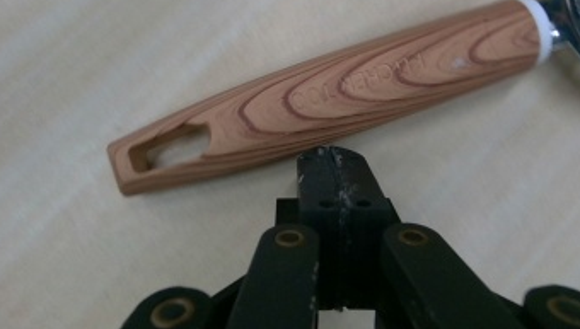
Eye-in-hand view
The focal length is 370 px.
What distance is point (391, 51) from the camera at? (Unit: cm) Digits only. 14.7
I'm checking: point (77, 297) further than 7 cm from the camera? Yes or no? yes
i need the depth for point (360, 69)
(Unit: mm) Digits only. 147
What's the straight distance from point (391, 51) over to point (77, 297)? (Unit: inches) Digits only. 6.7
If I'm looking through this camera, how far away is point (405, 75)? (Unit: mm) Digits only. 146
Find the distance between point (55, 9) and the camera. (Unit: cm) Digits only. 15.8
